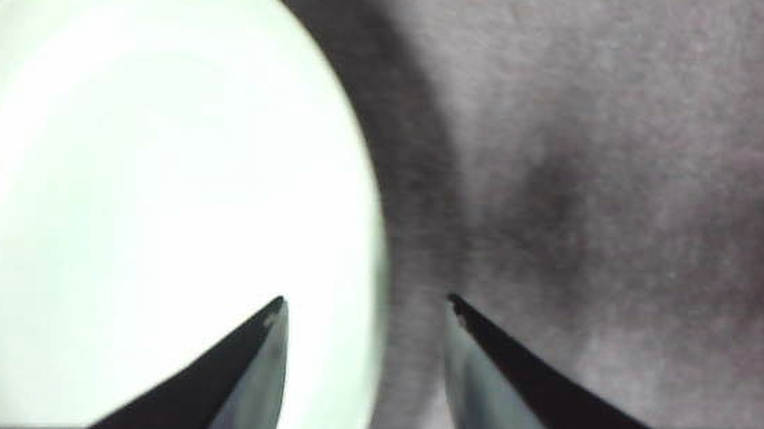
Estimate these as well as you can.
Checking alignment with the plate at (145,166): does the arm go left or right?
Left
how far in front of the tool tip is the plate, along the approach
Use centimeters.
7.4 centimeters
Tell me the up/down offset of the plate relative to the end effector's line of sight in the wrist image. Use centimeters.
0.8 centimeters up
